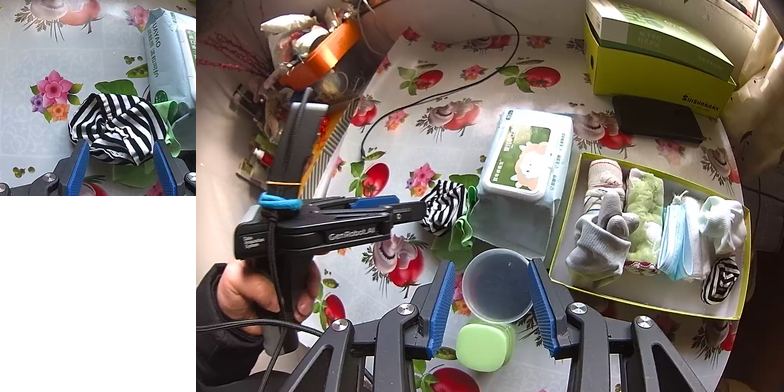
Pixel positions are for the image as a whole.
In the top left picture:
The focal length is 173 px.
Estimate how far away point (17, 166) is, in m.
0.152
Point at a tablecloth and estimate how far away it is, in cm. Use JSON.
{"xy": [14, 57], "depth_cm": 17.6}
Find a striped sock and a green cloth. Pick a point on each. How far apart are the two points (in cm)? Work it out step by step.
Striped sock: pixel (117, 127), depth ≈ 16.6 cm
Green cloth: pixel (165, 111), depth ≈ 16.5 cm
Gap across the image ≈ 5.0 cm
Depth gap = 16.6 - 16.5 = 0.1 cm
Distance = √(gap across the image² + depth gap²) = √(5.0² + 0.1²) = 5.0 cm
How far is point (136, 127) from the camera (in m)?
0.165
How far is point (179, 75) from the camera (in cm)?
16.5
